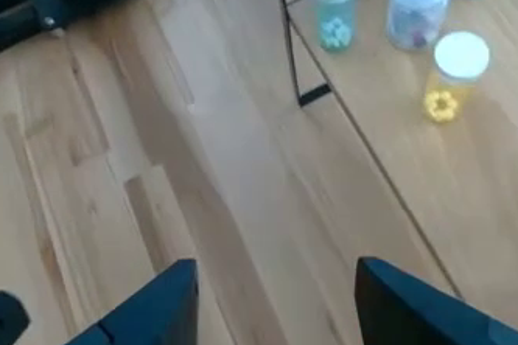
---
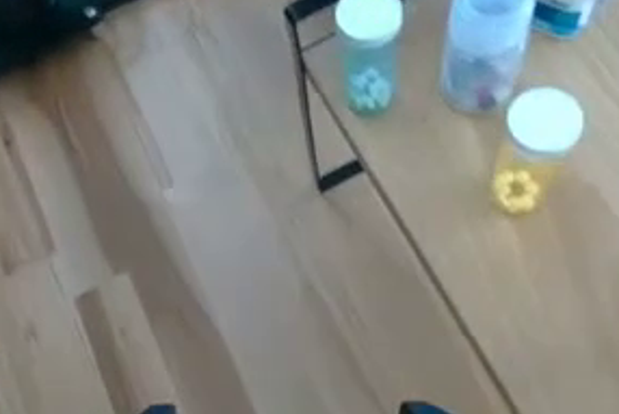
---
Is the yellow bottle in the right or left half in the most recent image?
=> right
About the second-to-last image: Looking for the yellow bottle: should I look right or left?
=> right
